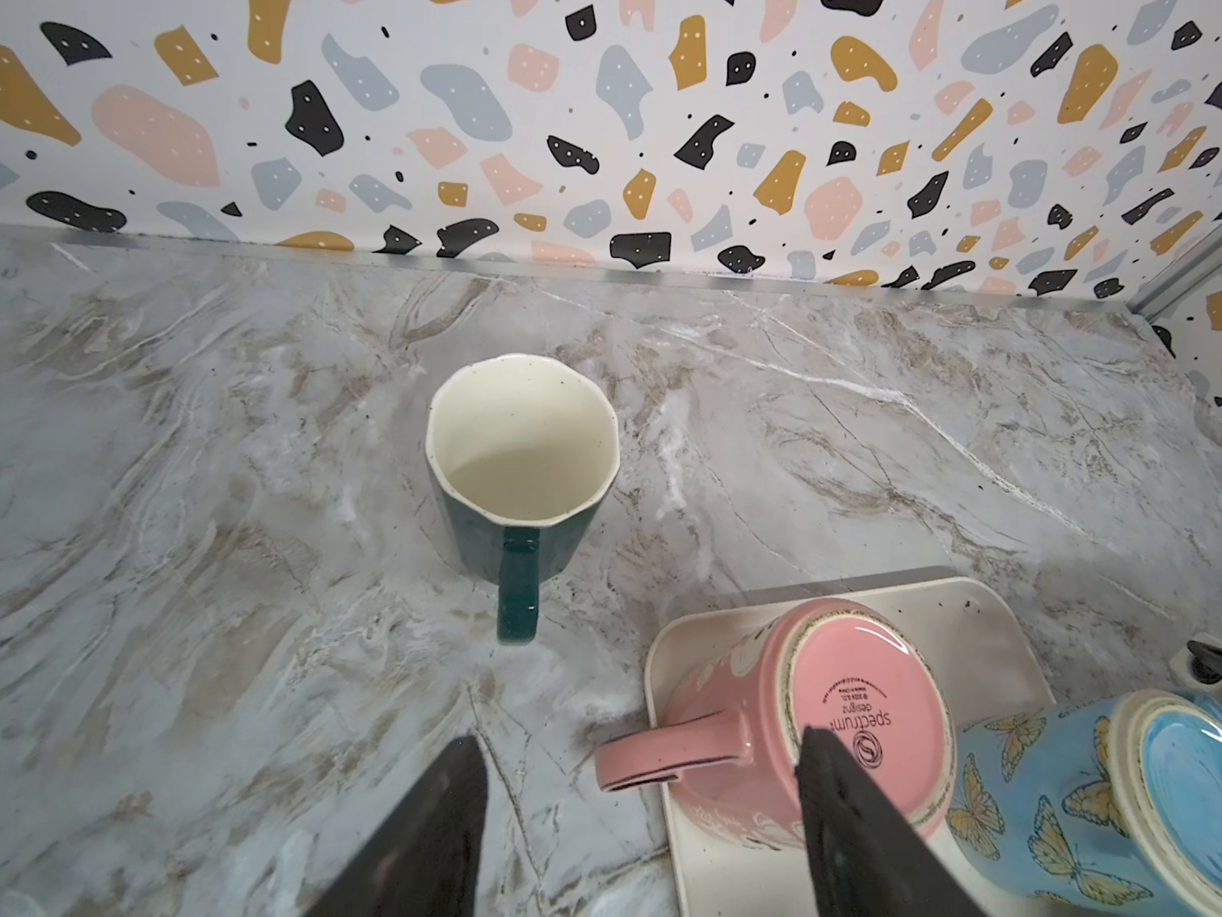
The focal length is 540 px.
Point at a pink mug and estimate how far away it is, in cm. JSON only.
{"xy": [826, 669], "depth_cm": 21.3}
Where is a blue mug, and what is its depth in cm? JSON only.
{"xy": [1117, 807], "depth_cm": 22.7}
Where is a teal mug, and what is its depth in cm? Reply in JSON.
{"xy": [524, 423], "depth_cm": 27.8}
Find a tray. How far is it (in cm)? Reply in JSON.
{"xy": [950, 615], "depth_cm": 37.7}
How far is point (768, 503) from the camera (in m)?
0.39
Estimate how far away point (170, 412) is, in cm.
31.7
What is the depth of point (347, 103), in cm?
34.8
